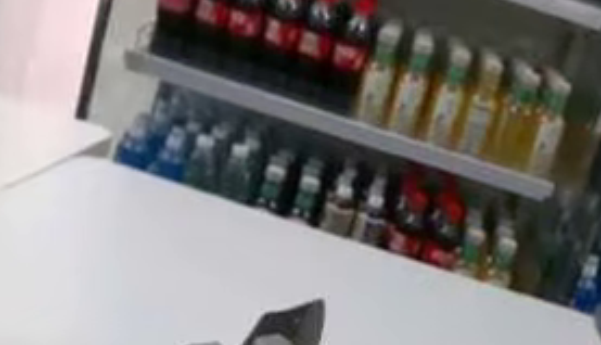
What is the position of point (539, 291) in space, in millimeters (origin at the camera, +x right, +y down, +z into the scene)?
(476, 238, 1376)

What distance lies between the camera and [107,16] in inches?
54.39

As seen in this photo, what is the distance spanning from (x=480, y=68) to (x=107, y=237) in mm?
1041

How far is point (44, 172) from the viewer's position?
619mm

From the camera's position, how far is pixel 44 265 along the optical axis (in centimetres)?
48.4

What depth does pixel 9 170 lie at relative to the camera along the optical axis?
0.605 m

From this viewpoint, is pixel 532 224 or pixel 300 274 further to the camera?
pixel 532 224

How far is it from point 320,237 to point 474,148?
0.869m

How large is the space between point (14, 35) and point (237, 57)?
1078 mm

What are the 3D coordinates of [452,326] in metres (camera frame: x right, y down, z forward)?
(0.117, 0.118, 0.541)

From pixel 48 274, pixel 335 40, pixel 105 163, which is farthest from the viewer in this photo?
pixel 335 40

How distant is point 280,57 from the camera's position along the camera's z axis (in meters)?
1.451

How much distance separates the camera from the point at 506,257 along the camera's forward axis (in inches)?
57.14

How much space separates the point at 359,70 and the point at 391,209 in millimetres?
312

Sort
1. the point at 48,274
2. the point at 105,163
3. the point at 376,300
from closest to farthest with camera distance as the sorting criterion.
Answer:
the point at 48,274, the point at 376,300, the point at 105,163

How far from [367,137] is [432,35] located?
287 mm

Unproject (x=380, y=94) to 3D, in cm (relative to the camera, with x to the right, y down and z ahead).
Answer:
(16.6, -15.7, 143.1)

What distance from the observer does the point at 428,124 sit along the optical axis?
4.727ft

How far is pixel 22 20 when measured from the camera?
2.253 m

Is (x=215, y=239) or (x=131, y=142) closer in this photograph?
(x=215, y=239)

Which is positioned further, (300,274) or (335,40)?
(335,40)

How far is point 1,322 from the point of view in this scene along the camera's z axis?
1.377ft

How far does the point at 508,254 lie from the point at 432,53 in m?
0.450
